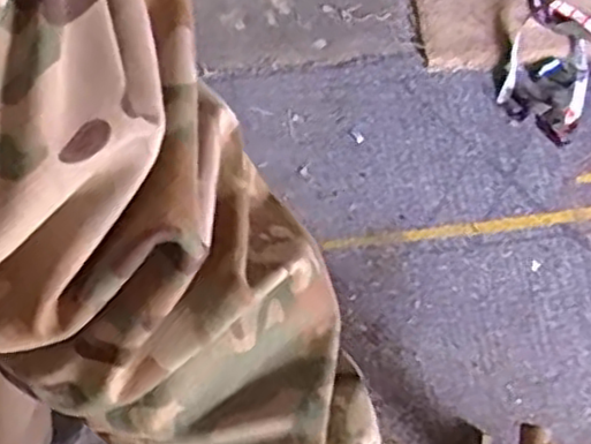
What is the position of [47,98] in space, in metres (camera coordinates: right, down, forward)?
(-0.065, -0.032, 0.209)

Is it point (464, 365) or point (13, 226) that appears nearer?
point (13, 226)

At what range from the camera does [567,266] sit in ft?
4.010

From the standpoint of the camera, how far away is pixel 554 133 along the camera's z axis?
1276 mm

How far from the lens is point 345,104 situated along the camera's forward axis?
4.304ft

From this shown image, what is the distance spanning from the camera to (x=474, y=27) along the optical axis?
1.335 m

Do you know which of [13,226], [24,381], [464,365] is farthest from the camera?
[464,365]

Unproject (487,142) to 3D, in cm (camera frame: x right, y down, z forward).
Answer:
(30.4, -12.6, 128.1)

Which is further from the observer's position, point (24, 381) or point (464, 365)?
point (464, 365)

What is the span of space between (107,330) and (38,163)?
0.247ft

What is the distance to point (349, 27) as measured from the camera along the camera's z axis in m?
1.347

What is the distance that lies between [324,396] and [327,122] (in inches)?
39.90

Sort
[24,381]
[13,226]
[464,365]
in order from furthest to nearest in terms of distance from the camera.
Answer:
1. [464,365]
2. [24,381]
3. [13,226]

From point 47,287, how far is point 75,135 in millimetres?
58

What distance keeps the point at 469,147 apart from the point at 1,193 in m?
1.134

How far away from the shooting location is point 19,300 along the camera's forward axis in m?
0.253

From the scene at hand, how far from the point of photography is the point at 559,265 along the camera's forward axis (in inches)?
48.20

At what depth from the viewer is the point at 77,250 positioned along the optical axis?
0.245m

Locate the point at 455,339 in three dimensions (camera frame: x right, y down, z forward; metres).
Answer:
(0.236, 0.174, 1.196)

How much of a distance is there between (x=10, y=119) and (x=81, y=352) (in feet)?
0.312

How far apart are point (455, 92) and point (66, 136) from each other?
1.162 metres

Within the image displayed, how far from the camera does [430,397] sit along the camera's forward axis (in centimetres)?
117.8
